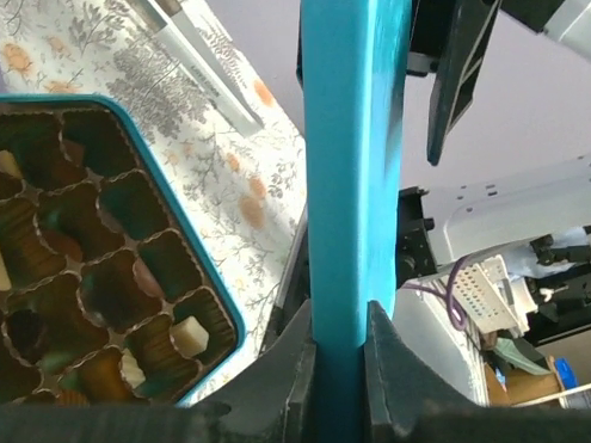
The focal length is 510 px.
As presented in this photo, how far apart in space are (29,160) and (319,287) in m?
0.245

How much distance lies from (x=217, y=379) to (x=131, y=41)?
1.034 ft

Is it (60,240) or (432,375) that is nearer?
(432,375)

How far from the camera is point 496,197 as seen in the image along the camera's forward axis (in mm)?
457

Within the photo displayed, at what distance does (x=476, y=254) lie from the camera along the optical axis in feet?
1.746

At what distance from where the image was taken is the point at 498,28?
67.2cm

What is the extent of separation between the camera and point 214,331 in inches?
12.45

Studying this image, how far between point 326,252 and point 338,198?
1.1 centimetres

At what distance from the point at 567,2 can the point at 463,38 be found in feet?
0.474

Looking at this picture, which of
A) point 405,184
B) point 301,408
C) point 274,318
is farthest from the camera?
point 405,184

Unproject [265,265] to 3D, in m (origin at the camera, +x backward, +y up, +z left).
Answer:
(-0.514, -0.044, 0.028)

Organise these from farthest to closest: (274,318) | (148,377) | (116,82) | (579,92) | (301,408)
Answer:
(579,92) → (274,318) → (116,82) → (148,377) → (301,408)

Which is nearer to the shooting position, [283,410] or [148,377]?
[283,410]

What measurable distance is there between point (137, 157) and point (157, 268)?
2.79 inches

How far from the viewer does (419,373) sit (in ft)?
0.283

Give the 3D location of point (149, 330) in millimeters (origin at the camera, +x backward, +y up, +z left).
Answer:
(-297, -62, 81)

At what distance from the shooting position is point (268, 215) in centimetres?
56.1

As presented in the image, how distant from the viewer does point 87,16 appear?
0.455 m

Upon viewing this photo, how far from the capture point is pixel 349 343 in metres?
0.101

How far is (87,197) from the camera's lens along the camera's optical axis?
305 mm

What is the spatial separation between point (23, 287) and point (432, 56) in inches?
9.63

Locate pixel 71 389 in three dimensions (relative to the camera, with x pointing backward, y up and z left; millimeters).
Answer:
(-251, -80, 106)

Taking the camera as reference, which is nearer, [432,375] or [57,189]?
[432,375]
